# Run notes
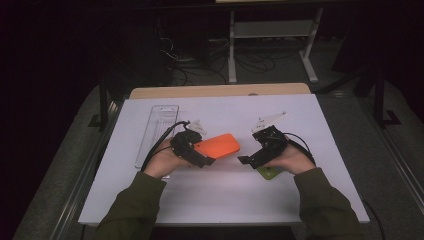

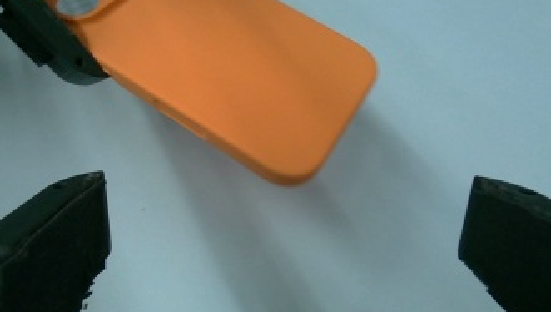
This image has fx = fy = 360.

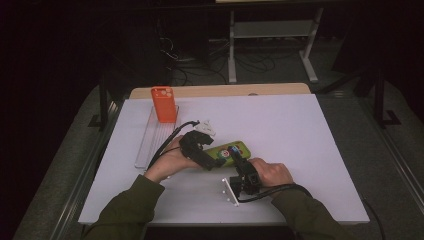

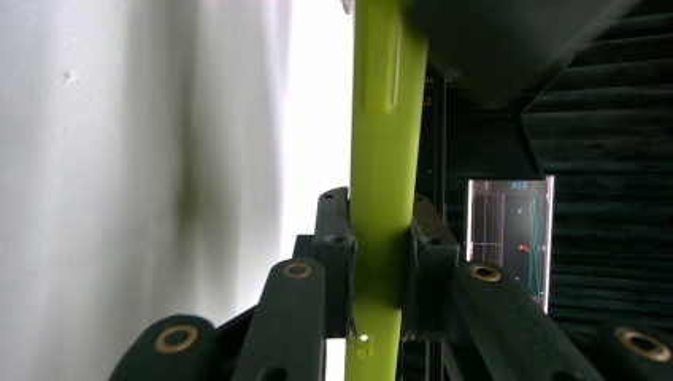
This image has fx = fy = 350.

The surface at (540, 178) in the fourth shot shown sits 55 inches from the camera.
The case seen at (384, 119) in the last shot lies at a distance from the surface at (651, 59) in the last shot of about 96 inches.
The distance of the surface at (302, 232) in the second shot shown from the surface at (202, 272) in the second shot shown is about 2 inches.
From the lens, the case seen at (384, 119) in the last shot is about 3 inches away.
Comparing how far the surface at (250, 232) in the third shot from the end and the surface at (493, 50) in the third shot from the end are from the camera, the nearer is the surface at (250, 232) in the third shot from the end.
